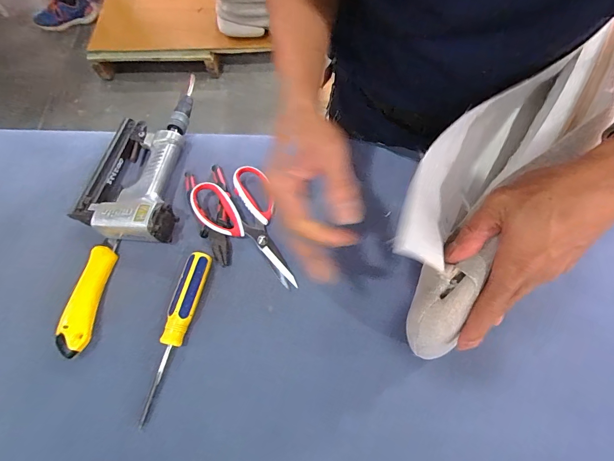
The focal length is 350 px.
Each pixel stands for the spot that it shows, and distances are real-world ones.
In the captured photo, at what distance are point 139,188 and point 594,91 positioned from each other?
0.527 meters

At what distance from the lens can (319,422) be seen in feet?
1.272

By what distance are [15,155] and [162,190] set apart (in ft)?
0.867

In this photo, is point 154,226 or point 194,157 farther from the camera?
point 194,157

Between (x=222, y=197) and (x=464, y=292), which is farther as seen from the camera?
(x=222, y=197)

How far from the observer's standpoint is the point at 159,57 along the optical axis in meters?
1.520

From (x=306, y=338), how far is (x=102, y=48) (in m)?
1.715

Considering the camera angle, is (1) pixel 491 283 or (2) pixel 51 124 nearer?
(1) pixel 491 283

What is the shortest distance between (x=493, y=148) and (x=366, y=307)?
0.235m

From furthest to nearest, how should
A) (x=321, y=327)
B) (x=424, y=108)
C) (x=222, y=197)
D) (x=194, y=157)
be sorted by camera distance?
(x=194, y=157) → (x=222, y=197) → (x=321, y=327) → (x=424, y=108)

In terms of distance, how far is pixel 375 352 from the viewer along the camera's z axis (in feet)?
1.353

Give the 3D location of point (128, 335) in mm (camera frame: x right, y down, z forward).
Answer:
(-212, 126, 432)

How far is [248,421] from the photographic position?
39.8 cm

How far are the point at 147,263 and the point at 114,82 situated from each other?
1.484m

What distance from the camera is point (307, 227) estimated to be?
27.9cm

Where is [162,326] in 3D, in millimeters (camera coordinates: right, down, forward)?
(-176, 118, 438)

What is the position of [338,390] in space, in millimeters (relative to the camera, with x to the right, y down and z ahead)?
(38, 187, 400)

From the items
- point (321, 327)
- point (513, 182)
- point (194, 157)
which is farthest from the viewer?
point (194, 157)

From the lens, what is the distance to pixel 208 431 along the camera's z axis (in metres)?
0.398

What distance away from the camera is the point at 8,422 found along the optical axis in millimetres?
403

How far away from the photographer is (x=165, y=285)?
46.2 centimetres

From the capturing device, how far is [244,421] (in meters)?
0.398

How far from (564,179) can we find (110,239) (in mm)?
516
